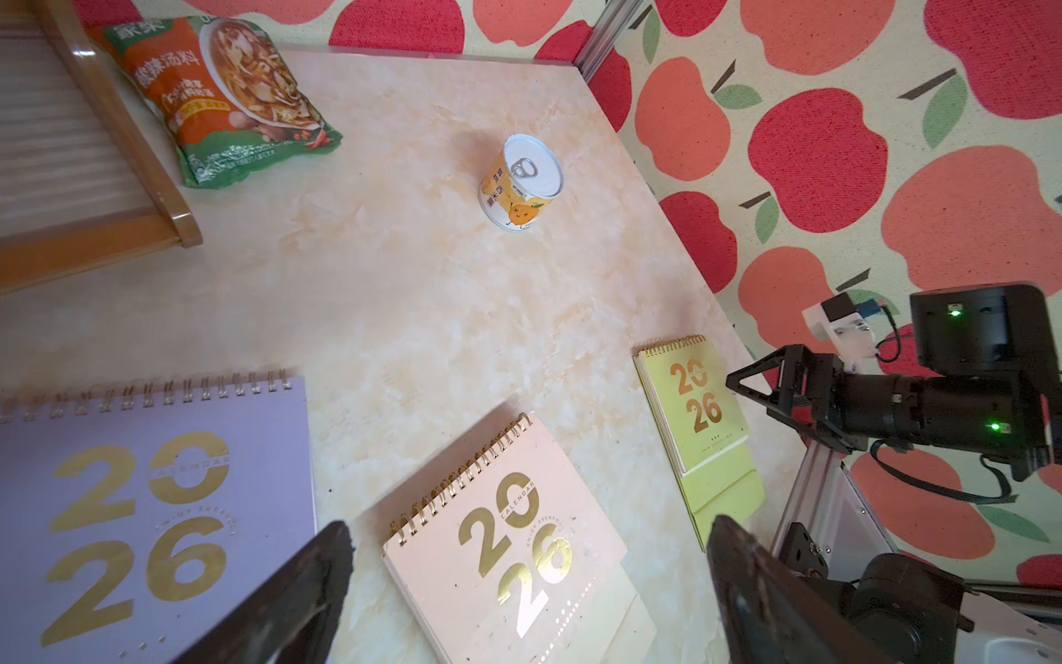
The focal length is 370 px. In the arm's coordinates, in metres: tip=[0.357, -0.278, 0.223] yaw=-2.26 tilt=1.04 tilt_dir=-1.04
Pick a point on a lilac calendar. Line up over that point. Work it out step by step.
Lilac calendar: at (156, 487)
Going straight down, the gripper lands at: (372, 530)
Gap right in the picture ~ -0.119 m
Gap up in the picture ~ 0.020 m
Picture right, in the arm's axes = (cos(yaw), sin(yaw)) = (cos(-2.26), sin(-2.26)) = (-0.636, -0.772)
Picture up, in the arm's axes = (-sin(yaw), cos(yaw)) = (0.772, -0.636)
Move = gap right * picture right + gap up * picture up = -0.119 * (-0.636, -0.772) + 0.020 * (0.772, -0.636) = (0.091, 0.079) m
Target = tip + move = (0.357, -0.278) + (0.091, 0.079) = (0.448, -0.199) m
Distance to move = sqrt(0.091**2 + 0.079**2) = 0.121 m
Lined up already (within 0.02 m)? 0.121 >= 0.02, so no
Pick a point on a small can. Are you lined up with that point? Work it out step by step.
Small can: at (521, 183)
Going straight down, the gripper lands at: (372, 530)
Gap right in the picture ~ 0.079 m
Gap up in the picture ~ 0.288 m
Picture right, in the arm's axes = (cos(yaw), sin(yaw)) = (cos(-2.26), sin(-2.26)) = (-0.636, -0.772)
Picture up, in the arm's axes = (-sin(yaw), cos(yaw)) = (0.772, -0.636)
Move = gap right * picture right + gap up * picture up = 0.079 * (-0.636, -0.772) + 0.288 * (0.772, -0.636) = (0.172, -0.244) m
Target = tip + move = (0.357, -0.278) + (0.172, -0.244) = (0.529, -0.522) m
Distance to move = sqrt(0.172**2 + (-0.244)**2) = 0.299 m
Lined up (within 0.02 m)? 0.299 >= 0.02, so no
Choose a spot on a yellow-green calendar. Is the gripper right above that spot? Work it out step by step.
Yellow-green calendar: at (698, 416)
Going straight down, the gripper lands at: (372, 530)
Gap right in the picture ~ 0.361 m
Gap up in the picture ~ 0.116 m
Picture right, in the arm's axes = (cos(yaw), sin(yaw)) = (cos(-2.26), sin(-2.26)) = (-0.636, -0.772)
Picture up, in the arm's axes = (-sin(yaw), cos(yaw)) = (0.772, -0.636)
Move = gap right * picture right + gap up * picture up = 0.361 * (-0.636, -0.772) + 0.116 * (0.772, -0.636) = (-0.140, -0.352) m
Target = tip + move = (0.357, -0.278) + (-0.140, -0.352) = (0.217, -0.630) m
Distance to move = sqrt((-0.140)**2 + (-0.352)**2) = 0.379 m
Lined up (within 0.02 m)? 0.379 >= 0.02, so no
